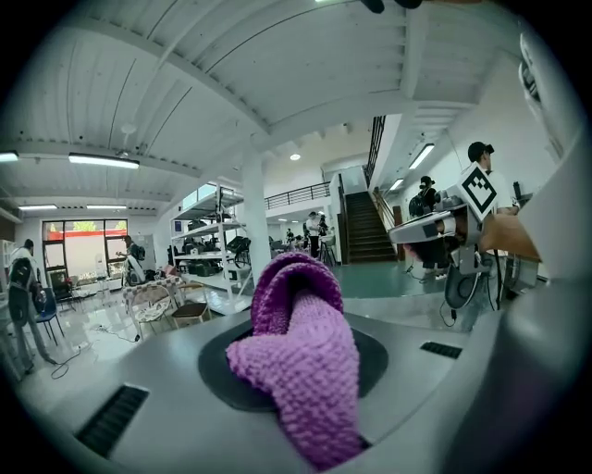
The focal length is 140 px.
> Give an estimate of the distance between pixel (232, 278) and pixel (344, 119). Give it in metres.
2.7 metres
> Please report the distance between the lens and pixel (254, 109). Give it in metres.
1.4 metres
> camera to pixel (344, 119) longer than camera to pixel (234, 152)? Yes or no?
no
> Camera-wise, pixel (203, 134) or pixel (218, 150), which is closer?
pixel (203, 134)
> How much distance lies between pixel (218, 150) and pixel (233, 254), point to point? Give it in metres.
1.9 metres
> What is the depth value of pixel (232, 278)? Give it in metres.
1.9 metres
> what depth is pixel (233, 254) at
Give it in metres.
1.9 metres
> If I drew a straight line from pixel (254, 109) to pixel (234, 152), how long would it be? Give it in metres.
0.9 metres
